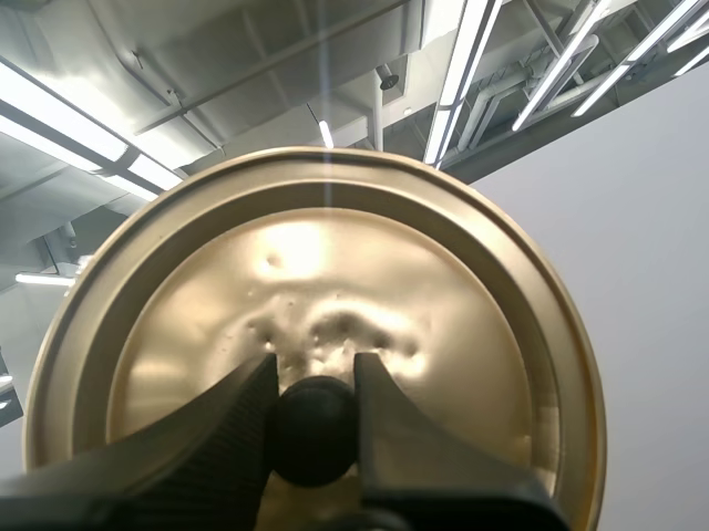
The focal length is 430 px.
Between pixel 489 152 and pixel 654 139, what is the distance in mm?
4400

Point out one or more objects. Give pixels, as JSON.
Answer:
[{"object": "round gold lid", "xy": [334, 278]}]

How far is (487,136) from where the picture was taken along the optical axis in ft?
15.31

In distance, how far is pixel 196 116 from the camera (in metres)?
2.34

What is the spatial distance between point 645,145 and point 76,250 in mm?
3670

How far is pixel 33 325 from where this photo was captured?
3144mm

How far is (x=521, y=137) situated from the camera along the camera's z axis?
462.7 cm

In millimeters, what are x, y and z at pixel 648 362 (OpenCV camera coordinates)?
(298, 102, 444)

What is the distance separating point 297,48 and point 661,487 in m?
2.25

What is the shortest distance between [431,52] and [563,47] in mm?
904

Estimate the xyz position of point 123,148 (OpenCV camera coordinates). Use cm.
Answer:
(-61.9, -30.1, 110.8)

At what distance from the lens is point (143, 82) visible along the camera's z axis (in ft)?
6.71

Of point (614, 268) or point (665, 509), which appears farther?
point (614, 268)

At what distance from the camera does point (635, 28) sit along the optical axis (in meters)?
3.62

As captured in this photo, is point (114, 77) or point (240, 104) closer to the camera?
point (114, 77)

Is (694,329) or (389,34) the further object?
(389,34)

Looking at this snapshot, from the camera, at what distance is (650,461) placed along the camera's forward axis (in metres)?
0.41

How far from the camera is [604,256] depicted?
0.50m
